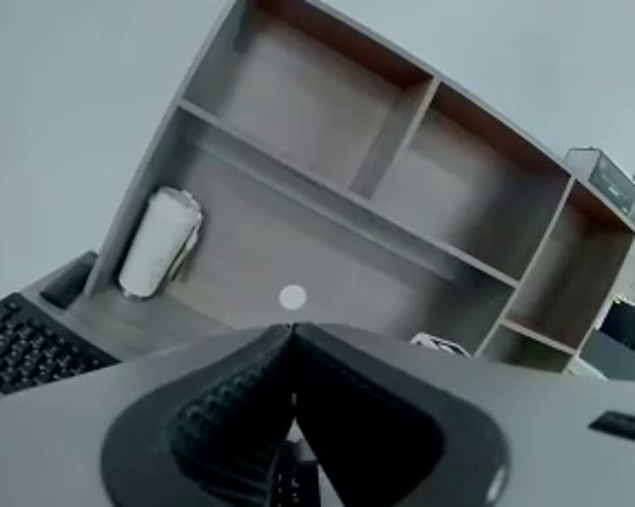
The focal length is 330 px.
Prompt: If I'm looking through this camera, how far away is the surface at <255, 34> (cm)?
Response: 50.1 centimetres

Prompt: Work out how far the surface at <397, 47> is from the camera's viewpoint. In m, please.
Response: 0.423 metres

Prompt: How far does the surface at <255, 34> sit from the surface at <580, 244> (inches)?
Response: 34.2 inches

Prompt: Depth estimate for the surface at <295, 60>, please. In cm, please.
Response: 52.6 centimetres

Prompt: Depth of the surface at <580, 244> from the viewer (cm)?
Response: 72.0 centimetres

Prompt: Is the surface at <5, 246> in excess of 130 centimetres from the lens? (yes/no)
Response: no

